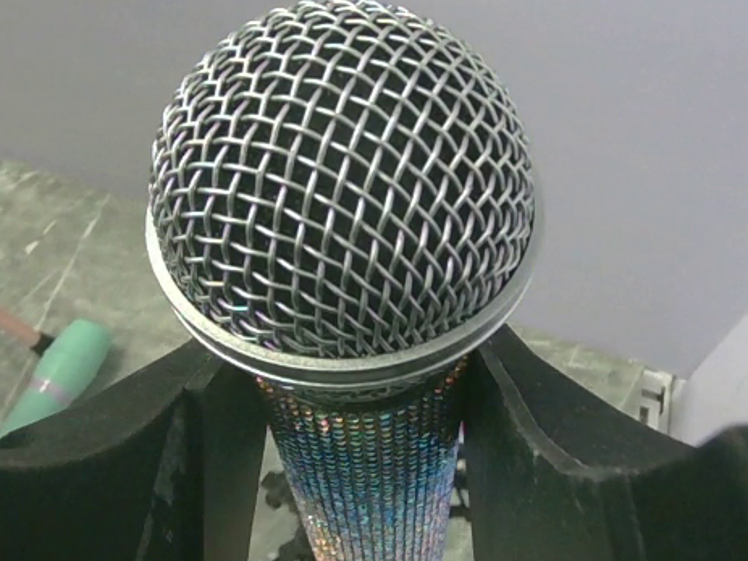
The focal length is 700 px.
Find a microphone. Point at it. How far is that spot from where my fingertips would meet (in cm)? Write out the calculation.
Where the fingertips would meet: pixel (365, 310), depth ≈ 14.9 cm
Microphone: pixel (343, 225), depth ≈ 7.9 cm
Ahead = object depth - fingertip depth = 7.9 - 14.9 = -7.0 cm
Right of the fingertips ≈ 0.0 cm
Down from the fingertips ≈ -1.8 cm
Straight-line distance = sqrt(ahead^2 + right^2 + down^2) = sqrt((-7.0)^2 + 0.0^2 + (-1.8)^2) = 7.2 cm
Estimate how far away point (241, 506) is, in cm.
9.9
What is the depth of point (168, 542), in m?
0.070
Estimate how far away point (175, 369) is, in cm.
9.9
